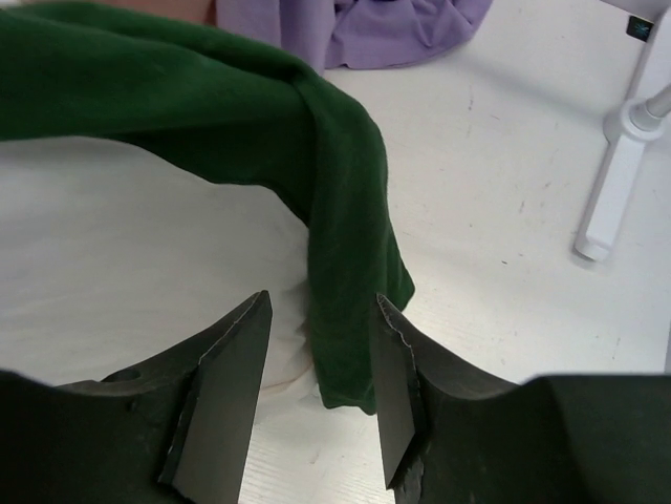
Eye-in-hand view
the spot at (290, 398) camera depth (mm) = 371
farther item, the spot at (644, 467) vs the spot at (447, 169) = spot at (447, 169)
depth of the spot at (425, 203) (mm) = 438
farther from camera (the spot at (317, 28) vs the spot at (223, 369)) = spot at (317, 28)
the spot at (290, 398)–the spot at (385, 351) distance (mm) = 285
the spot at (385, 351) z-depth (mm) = 111
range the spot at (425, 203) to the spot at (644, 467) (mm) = 420
